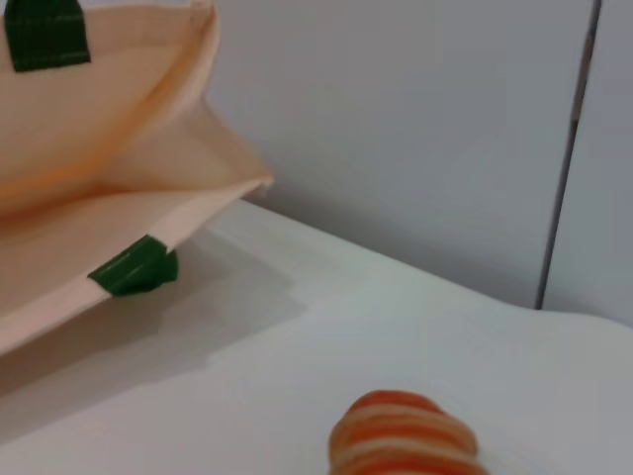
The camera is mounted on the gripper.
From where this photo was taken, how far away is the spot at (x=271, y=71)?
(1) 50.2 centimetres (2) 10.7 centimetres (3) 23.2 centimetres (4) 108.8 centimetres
(1)
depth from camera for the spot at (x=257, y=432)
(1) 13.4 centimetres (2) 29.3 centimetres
(2)
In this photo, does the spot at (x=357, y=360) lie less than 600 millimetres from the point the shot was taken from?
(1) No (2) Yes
(2)
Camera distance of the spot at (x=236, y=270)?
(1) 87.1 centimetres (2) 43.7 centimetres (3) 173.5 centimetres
(2)
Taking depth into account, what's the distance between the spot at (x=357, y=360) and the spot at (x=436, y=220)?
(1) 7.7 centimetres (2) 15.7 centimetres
(2)
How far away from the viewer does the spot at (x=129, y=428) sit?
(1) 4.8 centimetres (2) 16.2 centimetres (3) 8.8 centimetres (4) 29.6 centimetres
(4)
